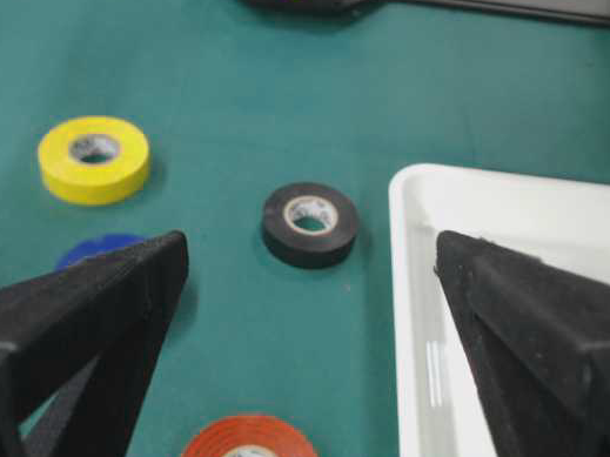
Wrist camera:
Along the depth axis, point column 481, row 436 lies beyond point column 173, row 282 by 28 cm.
As the crow flies, point column 233, row 410 to point column 582, row 116 is 42 cm.
Between point column 58, row 59 and point column 233, row 410, the one that comes first in depth is point column 233, row 410.
